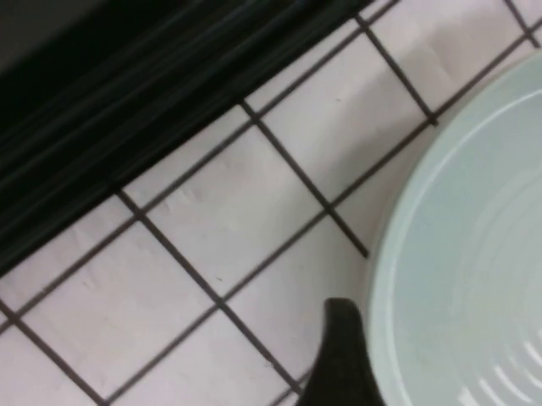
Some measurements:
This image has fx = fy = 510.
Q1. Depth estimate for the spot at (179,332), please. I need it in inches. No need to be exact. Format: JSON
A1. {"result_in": 7}

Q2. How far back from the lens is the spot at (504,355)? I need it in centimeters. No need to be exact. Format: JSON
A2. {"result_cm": 20}

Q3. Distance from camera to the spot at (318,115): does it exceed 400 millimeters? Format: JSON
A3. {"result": false}

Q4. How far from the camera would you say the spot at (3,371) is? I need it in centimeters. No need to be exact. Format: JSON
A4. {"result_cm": 16}

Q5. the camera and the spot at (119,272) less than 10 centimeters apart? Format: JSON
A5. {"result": false}

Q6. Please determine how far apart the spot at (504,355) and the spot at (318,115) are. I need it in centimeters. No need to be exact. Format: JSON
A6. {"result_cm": 12}

